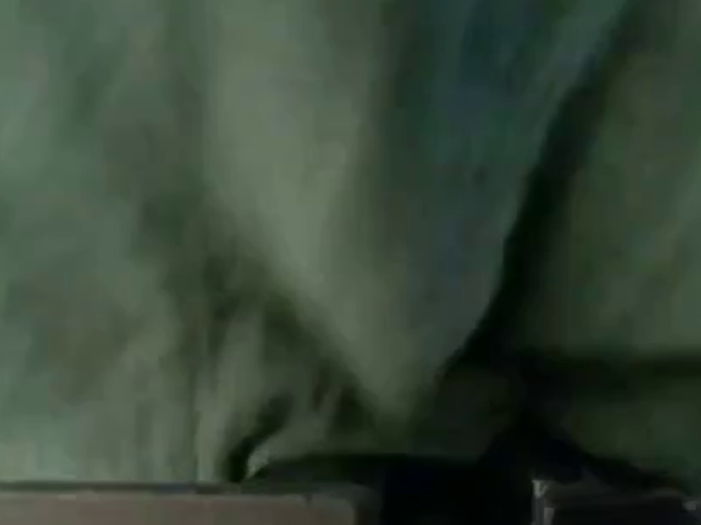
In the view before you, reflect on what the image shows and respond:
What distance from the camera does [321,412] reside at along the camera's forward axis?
97 millimetres

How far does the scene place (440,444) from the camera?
8.3 cm

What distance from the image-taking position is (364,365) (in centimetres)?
9.6

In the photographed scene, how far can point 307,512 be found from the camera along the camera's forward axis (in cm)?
3.4

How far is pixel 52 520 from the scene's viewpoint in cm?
3.6

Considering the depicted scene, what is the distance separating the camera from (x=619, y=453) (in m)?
0.085
